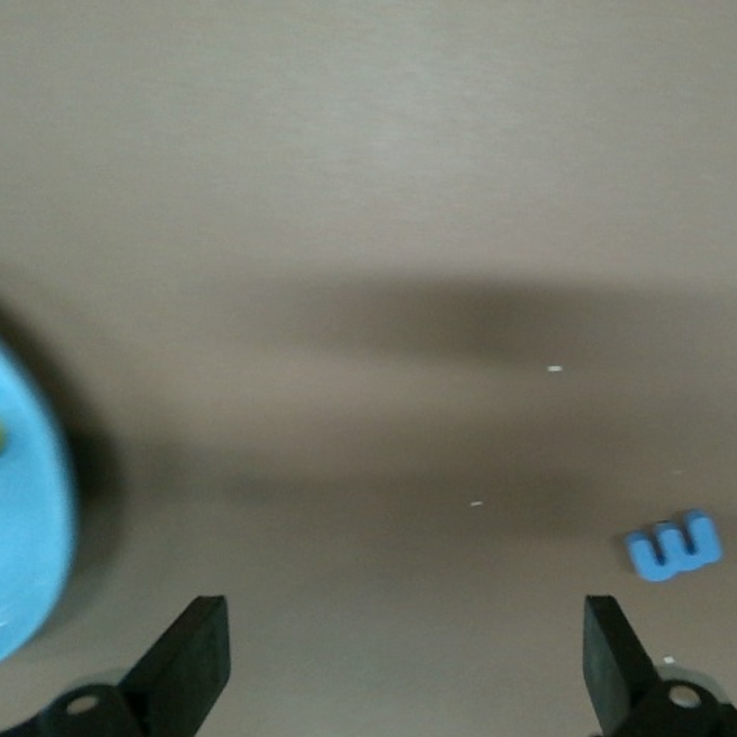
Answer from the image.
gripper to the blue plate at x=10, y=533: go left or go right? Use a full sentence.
Compared with the jaws, the blue plate is off to the left.
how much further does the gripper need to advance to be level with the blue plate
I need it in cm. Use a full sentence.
Along where the gripper points, the separation between its tips and the blue plate is 8.8 centimeters.
